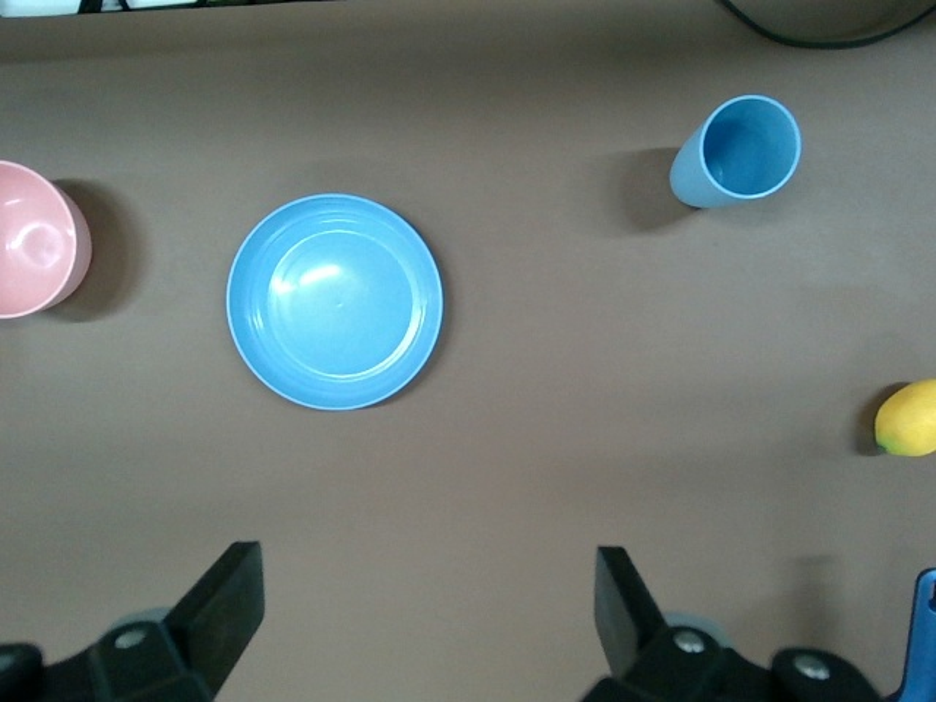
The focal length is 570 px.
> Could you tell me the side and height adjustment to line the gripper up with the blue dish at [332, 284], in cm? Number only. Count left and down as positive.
11.7, -8.1
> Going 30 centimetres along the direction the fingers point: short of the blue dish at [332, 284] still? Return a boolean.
True
